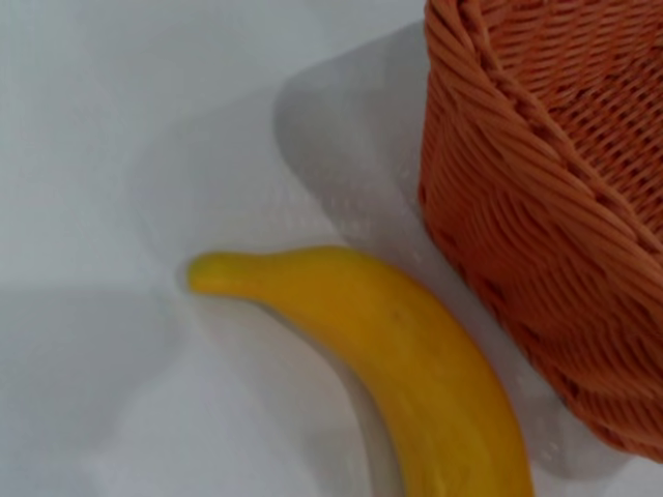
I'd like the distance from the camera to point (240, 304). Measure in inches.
9.5 in
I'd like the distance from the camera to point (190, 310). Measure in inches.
9.3 in
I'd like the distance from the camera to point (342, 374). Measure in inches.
9.4 in
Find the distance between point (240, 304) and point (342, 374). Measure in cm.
4.7 cm
